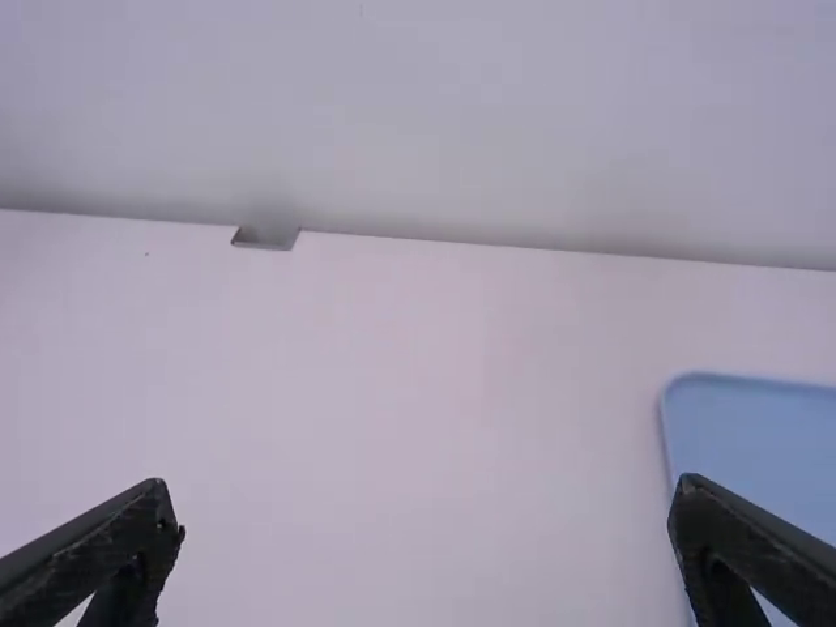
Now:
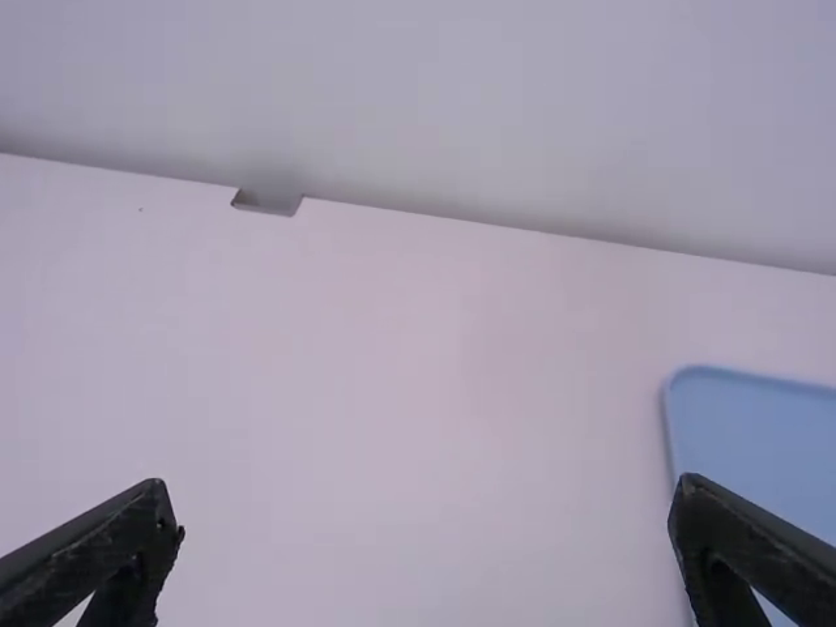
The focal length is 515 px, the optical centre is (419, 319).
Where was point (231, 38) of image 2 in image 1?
[221, 88]
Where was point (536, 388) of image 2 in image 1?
[531, 402]
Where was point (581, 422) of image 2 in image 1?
[578, 434]
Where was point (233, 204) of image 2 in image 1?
[232, 242]
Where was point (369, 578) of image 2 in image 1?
[369, 600]
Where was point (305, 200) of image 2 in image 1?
[302, 234]
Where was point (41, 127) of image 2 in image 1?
[56, 184]
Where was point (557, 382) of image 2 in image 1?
[552, 395]
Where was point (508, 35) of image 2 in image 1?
[480, 62]
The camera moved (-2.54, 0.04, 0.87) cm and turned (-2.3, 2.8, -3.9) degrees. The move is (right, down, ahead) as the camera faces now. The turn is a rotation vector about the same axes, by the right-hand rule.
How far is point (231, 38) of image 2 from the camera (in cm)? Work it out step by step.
In image 1: (221, 88)
Lens distortion: small
Corrected for the turn = (221, 88) rotated by (2.3, -2.8, 3.9) degrees = (205, 43)
Disparity in x = 205 − 231 = -26 px
Pixels from centre = 205 − 419 = -214 px
Depth = (focal length × move right − pixels from centre × move ahead) / disparity = (515 × (-2.54) − (-214) × 0.87) / (-26) = (-1308.1 − (-186.18)) / (-26) = -1121.92 / (-26) = 43.2 cm
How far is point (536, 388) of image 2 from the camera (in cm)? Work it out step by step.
In image 1: (531, 402)
Lens distortion: small
Corrected for the turn = (531, 402) rotated by (2.3, -2.8, 3.9) degrees = (499, 387)
Disparity in x = 499 − 536 = -37 px
Pixels from centre = 499 − 419 = 80 px
Depth = (focal length × move right − pixels from centre × move ahead) / disparity = (515 × (-2.54) − 80 × 0.87) / (-37) = (-1308.1 − 69.6) / (-37) = -1377.7 / (-37) = 37.2 cm
